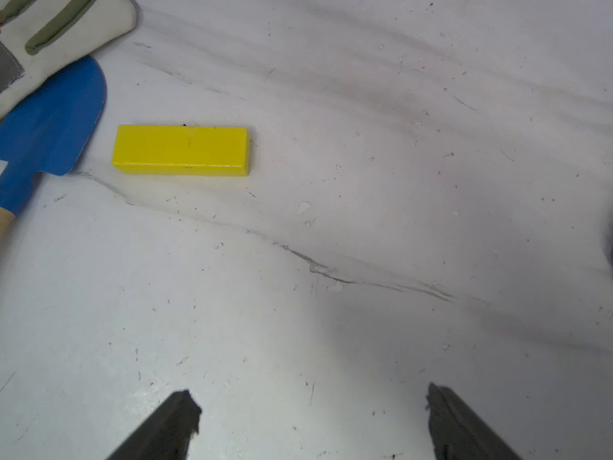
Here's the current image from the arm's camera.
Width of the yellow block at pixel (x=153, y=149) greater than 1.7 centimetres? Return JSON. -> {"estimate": true}
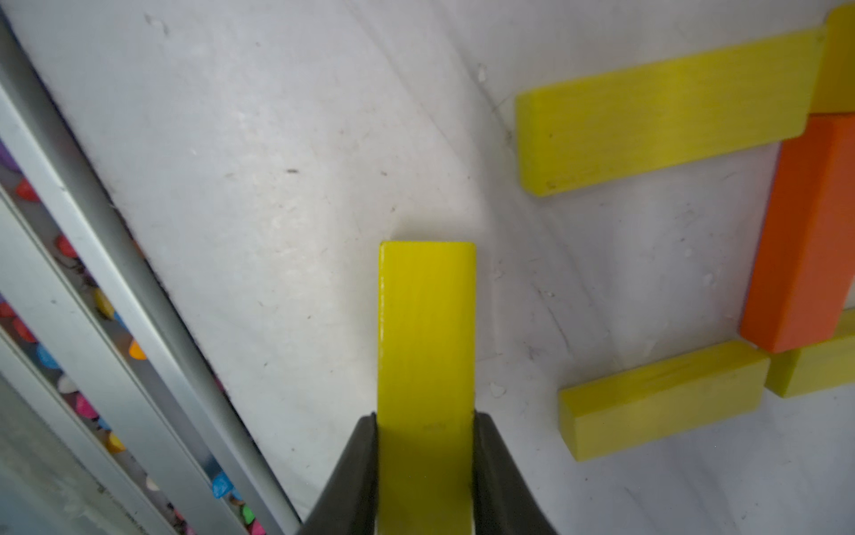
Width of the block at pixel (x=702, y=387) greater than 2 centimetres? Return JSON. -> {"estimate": true}
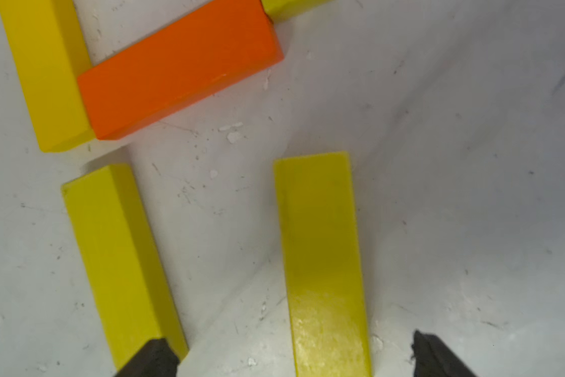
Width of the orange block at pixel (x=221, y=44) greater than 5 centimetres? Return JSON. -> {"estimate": false}
